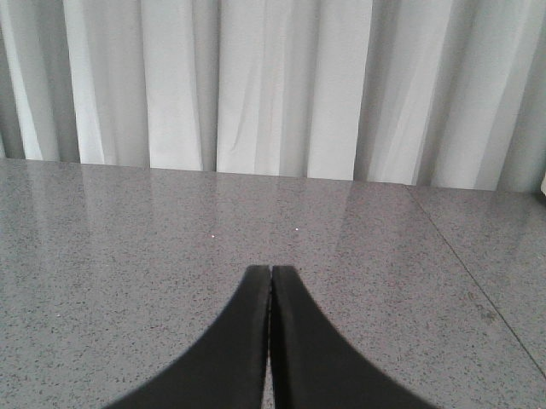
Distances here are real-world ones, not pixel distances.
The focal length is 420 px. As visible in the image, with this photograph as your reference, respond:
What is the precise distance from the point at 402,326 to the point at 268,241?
22.5cm

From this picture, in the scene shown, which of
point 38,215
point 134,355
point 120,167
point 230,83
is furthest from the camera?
point 120,167

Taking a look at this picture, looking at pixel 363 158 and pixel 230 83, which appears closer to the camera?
pixel 230 83

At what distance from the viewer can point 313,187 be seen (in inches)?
31.52

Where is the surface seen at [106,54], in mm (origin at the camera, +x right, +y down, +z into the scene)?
(-307, -257, 761)

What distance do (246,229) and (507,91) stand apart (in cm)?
53.7

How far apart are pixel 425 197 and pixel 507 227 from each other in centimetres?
14.5

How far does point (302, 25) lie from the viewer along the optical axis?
2.356 ft

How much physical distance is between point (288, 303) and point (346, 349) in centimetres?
2.0

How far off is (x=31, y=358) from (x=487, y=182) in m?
0.823

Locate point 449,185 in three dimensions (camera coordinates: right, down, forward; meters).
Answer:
(0.349, -0.021, 0.847)

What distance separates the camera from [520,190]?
2.803 ft

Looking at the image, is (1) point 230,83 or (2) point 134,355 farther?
(1) point 230,83

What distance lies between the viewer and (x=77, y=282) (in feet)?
1.657

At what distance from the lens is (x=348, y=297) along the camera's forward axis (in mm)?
513

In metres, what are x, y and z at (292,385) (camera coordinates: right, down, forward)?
(0.002, 0.028, 0.062)

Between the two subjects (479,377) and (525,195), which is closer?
(479,377)

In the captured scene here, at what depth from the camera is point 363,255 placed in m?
0.599

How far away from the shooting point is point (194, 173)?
2.714 ft

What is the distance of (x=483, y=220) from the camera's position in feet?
2.382

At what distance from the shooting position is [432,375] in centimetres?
41.5

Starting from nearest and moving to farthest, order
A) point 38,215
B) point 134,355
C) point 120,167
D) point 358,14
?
point 134,355 → point 38,215 → point 358,14 → point 120,167

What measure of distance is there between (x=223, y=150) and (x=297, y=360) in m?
0.760
